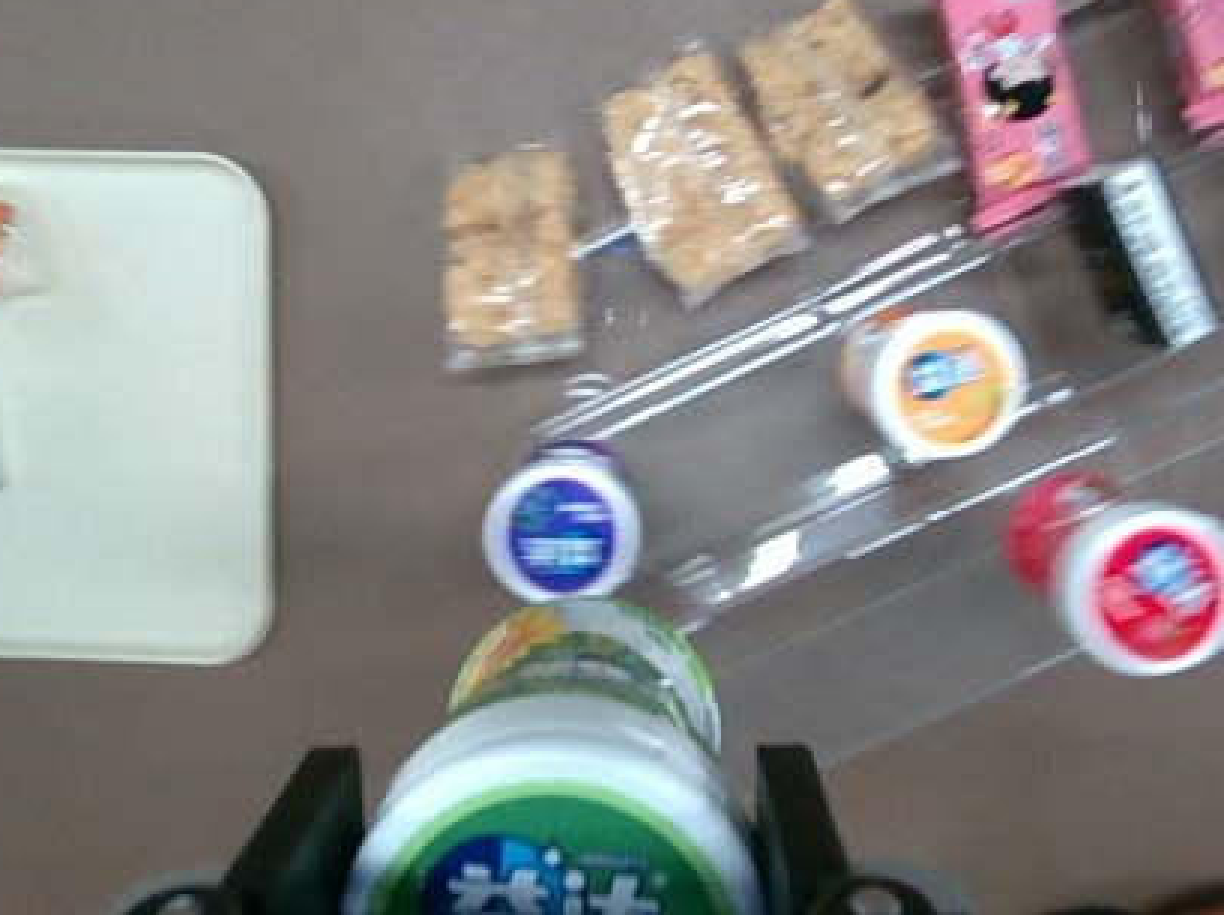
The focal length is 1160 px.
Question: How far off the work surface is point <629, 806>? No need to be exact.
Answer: It's 471 mm up.

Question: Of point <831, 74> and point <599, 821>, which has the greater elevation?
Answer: Point <599, 821> is higher.

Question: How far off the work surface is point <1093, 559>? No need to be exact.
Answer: It's 232 mm up.

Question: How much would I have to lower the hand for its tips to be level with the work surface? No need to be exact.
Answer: The drop is 449 mm.

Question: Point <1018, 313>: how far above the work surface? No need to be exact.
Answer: It's 0 mm up.

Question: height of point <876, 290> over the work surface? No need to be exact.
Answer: Its height is 0 mm.

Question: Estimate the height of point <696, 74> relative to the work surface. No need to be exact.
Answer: It's 30 mm up.

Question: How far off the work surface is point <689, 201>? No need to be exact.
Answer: It's 40 mm up.

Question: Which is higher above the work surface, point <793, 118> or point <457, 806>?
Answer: It's point <457, 806>.

